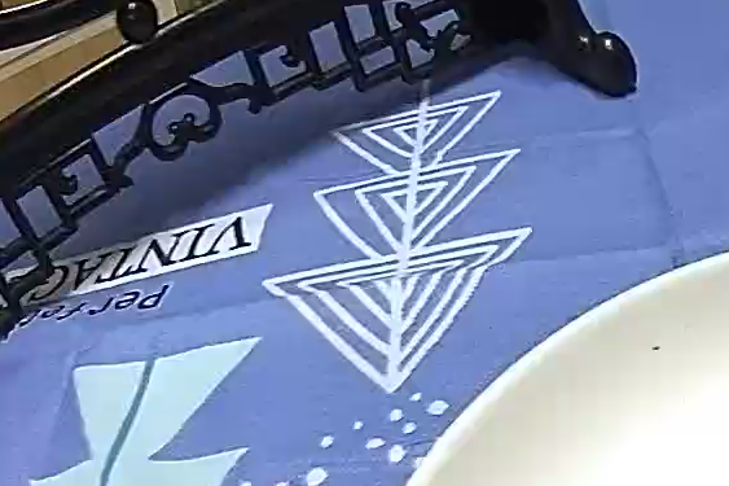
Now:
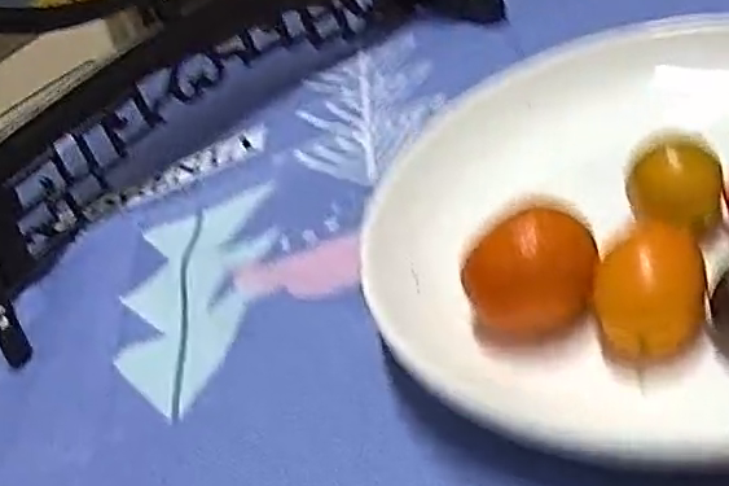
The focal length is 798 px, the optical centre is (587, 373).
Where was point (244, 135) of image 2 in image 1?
[239, 217]
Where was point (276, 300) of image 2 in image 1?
out of view
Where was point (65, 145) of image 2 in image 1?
out of view
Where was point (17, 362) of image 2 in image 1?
out of view
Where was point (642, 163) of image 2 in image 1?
out of view
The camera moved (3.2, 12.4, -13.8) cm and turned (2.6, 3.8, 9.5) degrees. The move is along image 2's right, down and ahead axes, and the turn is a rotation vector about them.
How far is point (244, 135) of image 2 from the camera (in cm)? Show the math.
Same point in image 1: (239, 217)
Lens distortion: too large to triangulate
Depth by eye ≈ 46.4 cm
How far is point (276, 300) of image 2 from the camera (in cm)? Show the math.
Same point in image 1: out of view, so can't triangulate
Depth by eye ≈ 32.6 cm
